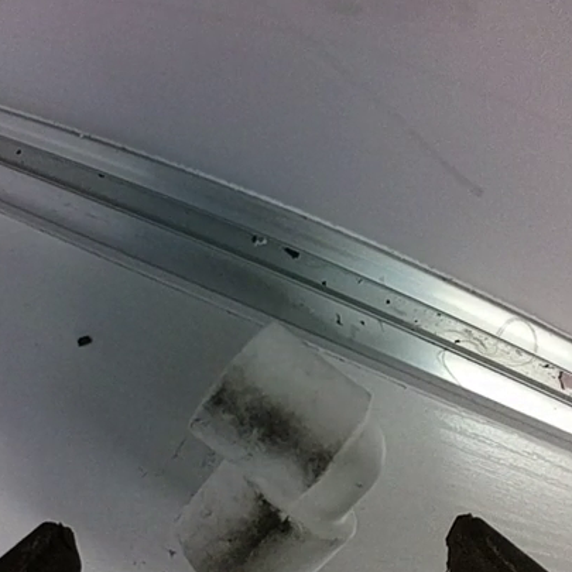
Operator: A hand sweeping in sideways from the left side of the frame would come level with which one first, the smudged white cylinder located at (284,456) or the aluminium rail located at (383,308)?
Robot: the smudged white cylinder
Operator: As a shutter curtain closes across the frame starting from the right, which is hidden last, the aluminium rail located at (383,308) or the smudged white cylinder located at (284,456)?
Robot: the smudged white cylinder
